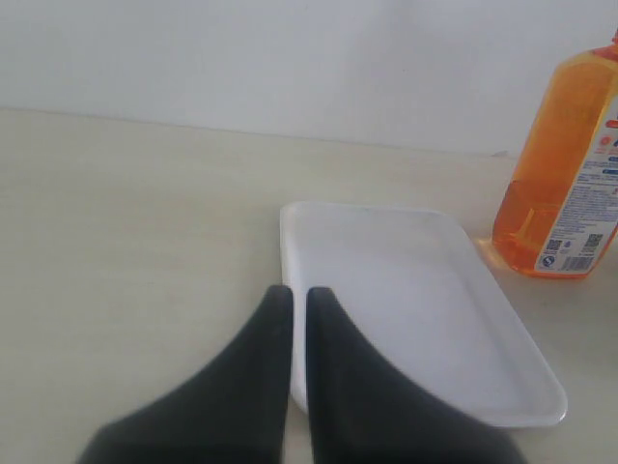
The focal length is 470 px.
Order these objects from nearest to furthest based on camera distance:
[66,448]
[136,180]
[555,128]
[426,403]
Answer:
[426,403]
[66,448]
[555,128]
[136,180]

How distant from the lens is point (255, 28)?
602 mm

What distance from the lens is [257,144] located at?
65.4 centimetres

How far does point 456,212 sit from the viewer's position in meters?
0.560

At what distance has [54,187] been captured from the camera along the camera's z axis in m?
0.500

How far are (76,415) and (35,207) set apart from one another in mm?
248

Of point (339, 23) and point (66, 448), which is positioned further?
point (339, 23)

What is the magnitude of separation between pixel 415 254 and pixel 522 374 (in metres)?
0.149

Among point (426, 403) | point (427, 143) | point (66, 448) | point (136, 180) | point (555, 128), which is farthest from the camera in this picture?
point (427, 143)

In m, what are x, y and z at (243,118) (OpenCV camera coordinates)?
(-0.089, -0.130, 0.668)

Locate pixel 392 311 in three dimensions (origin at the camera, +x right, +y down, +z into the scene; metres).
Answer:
(0.072, 0.085, 0.400)

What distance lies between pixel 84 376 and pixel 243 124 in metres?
0.431

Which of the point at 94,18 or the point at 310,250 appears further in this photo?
the point at 94,18

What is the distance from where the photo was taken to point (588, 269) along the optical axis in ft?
1.516

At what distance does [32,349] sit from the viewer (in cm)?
32.7

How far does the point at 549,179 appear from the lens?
1.403 feet

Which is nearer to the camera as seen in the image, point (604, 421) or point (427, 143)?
point (604, 421)

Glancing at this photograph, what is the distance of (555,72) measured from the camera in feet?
1.390

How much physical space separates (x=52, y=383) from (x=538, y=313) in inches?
15.14

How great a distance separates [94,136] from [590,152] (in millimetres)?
549

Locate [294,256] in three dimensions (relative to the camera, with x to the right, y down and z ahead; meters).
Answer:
(-0.012, 0.043, 0.448)

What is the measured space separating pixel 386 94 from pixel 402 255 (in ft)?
0.921

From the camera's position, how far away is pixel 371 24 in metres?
0.607
